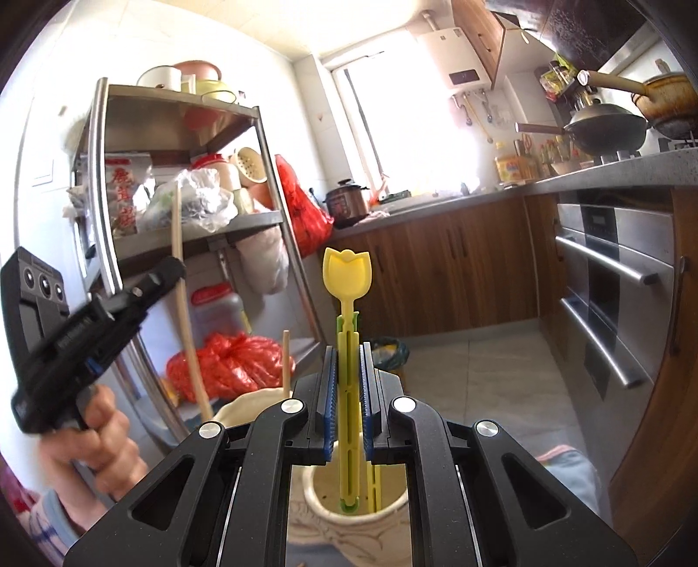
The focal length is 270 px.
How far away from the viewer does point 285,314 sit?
1.280 metres

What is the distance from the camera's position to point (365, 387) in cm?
9.0

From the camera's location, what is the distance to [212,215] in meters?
0.531

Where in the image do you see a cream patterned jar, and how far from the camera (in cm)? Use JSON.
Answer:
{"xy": [323, 515], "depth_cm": 11.6}

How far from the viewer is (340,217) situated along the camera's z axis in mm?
1591

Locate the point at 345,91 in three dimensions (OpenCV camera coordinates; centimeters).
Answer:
(-3.6, -165.7, 182.2)

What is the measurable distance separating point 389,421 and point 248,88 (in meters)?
1.834

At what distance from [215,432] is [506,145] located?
1985mm

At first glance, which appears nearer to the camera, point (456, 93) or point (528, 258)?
point (528, 258)

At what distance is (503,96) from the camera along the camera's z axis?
4.229ft

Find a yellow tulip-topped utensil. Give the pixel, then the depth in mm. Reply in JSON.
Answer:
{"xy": [347, 279], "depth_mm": 131}

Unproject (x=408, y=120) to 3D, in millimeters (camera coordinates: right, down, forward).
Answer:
(434, -1240, 1667)

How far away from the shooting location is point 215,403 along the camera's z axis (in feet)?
1.685

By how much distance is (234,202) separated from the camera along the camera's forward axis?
0.657m

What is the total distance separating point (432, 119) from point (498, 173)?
2.023ft

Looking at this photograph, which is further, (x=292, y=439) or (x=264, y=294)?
(x=264, y=294)

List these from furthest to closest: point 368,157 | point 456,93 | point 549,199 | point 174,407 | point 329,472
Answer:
point 368,157 → point 456,93 → point 549,199 → point 174,407 → point 329,472

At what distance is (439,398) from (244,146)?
149.8cm

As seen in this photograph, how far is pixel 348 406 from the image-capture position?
4.26 inches
